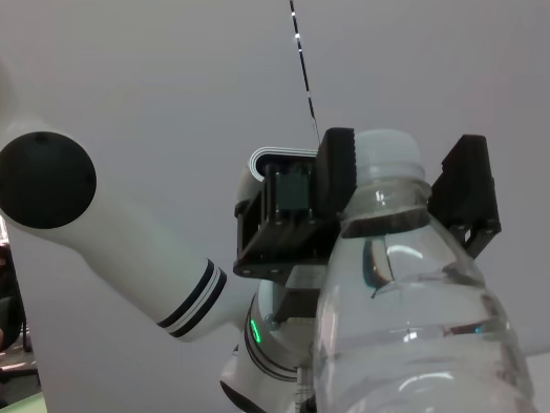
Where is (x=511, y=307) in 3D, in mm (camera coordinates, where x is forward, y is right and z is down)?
(813, 301, 128)

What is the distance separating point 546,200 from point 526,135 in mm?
86

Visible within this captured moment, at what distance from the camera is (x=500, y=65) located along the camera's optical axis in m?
0.789

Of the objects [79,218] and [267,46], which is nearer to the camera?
[79,218]

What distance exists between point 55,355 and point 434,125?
0.556m

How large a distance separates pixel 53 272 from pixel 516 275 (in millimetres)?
583

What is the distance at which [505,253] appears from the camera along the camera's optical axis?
80.8 cm

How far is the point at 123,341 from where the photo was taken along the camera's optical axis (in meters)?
0.809

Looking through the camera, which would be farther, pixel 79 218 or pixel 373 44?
pixel 373 44

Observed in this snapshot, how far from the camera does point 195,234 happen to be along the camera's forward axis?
0.803 metres

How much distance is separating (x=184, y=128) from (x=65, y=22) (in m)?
0.193

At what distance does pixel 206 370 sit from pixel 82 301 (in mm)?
178

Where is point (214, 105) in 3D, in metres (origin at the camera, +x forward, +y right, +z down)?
(0.796, -0.076, -0.127)

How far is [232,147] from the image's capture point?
0.799m

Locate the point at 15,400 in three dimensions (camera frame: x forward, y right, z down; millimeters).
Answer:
(3638, -1454, 1088)

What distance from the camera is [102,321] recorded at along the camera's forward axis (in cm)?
80.6

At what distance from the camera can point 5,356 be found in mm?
4471

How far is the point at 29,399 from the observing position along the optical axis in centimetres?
177.2

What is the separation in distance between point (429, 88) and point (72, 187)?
519mm

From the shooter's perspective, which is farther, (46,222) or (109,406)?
(109,406)

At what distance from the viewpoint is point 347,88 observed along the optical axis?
794mm
